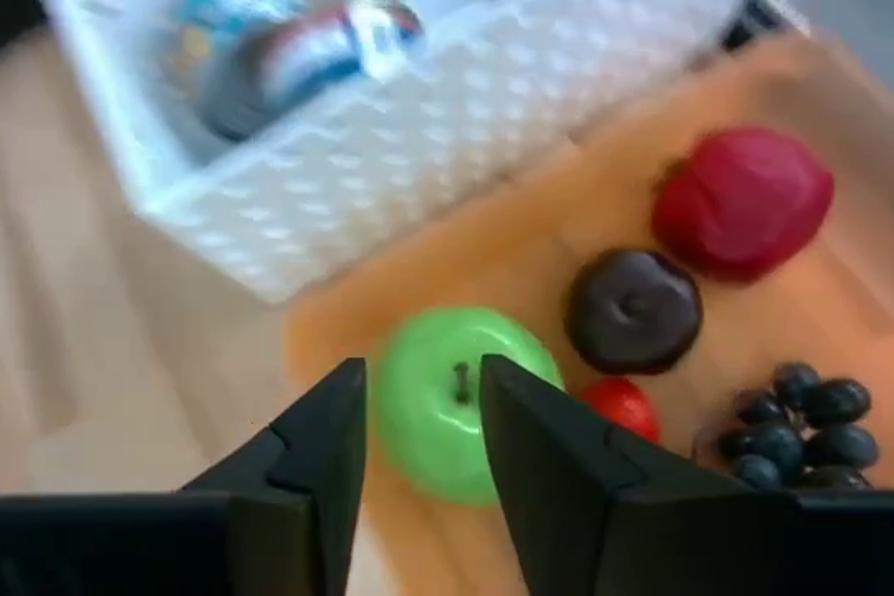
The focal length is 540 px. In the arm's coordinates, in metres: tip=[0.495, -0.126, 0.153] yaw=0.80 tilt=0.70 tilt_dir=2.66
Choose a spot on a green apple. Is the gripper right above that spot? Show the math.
Green apple: at (444, 422)
Spot straight below the gripper: (471, 423)
Error right in the image ≈ -0.010 m
Error up in the image ≈ 0.000 m
Image right, in the arm's axes = (cos(yaw), sin(yaw)) = (cos(0.80), sin(0.80)) = (0.697, 0.717)
Image up, in the arm's axes = (-sin(yaw), cos(yaw)) = (-0.717, 0.697)
Move = error right · image right + error up · image up = -0.010 · (0.697, 0.717) + 0.000 · (-0.717, 0.697) = (-0.007, -0.007) m
New position = tip + move = (0.495, -0.126) + (-0.007, -0.007) = (0.488, -0.133) m
Length of the move = √((-0.007)² + (-0.007)²) = 0.010 m
Lined up (within 0.02 m)? 0.010 < 0.02, so yes
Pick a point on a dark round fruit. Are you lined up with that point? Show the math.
Dark round fruit: at (634, 310)
Spot straight below the gripper: (471, 423)
Error right in the image ≈ 0.065 m
Error up in the image ≈ 0.044 m
Image right, in the arm's axes = (cos(yaw), sin(yaw)) = (cos(0.80), sin(0.80)) = (0.697, 0.717)
Image up, in the arm's axes = (-sin(yaw), cos(yaw)) = (-0.717, 0.697)
Move = error right · image right + error up · image up = 0.065 · (0.697, 0.717) + 0.044 · (-0.717, 0.697) = (0.014, 0.077) m
New position = tip + move = (0.495, -0.126) + (0.014, 0.077) = (0.509, -0.049) m
Length of the move = √(0.014² + 0.077²) = 0.078 m
Lined up (within 0.02 m)? 0.078 ≥ 0.02, so no
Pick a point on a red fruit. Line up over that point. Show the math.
Red fruit: at (742, 199)
Spot straight below the gripper: (471, 423)
Error right in the image ≈ 0.109 m
Error up in the image ≈ 0.085 m
Image right, in the arm's axes = (cos(yaw), sin(yaw)) = (cos(0.80), sin(0.80)) = (0.697, 0.717)
Image up, in the arm's axes = (-sin(yaw), cos(yaw)) = (-0.717, 0.697)
Move = error right · image right + error up · image up = 0.109 · (0.697, 0.717) + 0.085 · (-0.717, 0.697) = (0.015, 0.137) m
New position = tip + move = (0.495, -0.126) + (0.015, 0.137) = (0.510, 0.011) m
Length of the move = √(0.015² + 0.137²) = 0.138 m
Lined up before moving (within 0.02 m)? 0.138 ≥ 0.02, so no
